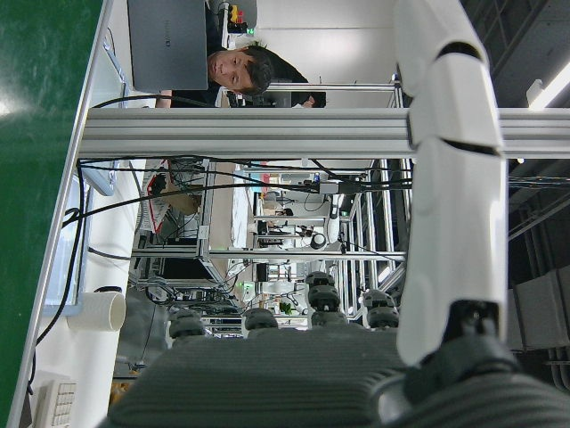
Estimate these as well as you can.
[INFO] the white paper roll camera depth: 87.9 centimetres
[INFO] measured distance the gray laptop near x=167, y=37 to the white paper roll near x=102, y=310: 77.9 centimetres
